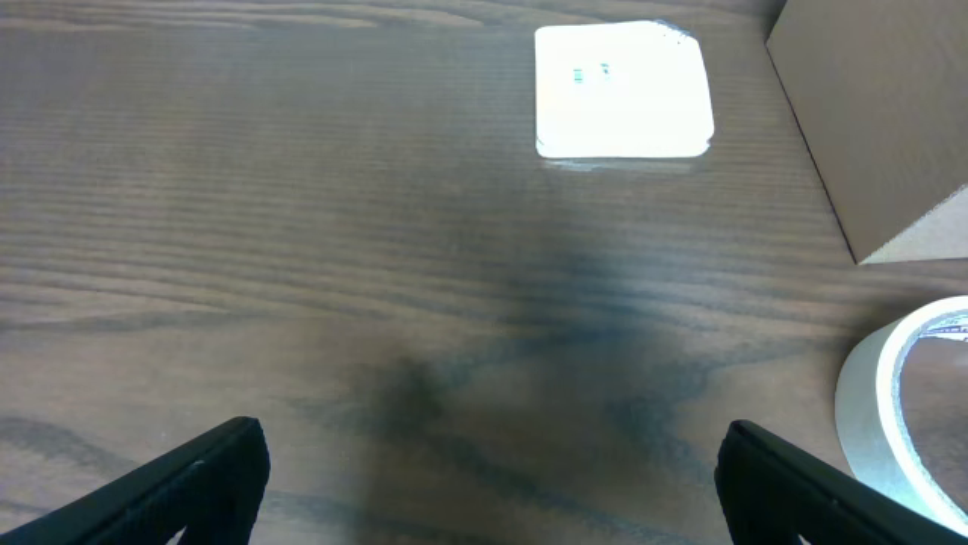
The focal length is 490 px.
Horizontally, the white tape roll is offset from the gripper to the right.
In the tool frame, the box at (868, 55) is offset from the fingertips by 0.15 metres right, 0.07 metres up and 0.13 metres forward.
Ignoring sideways offset, the white tape roll is ahead of the fingertips along the gripper's axis by 0.04 metres.
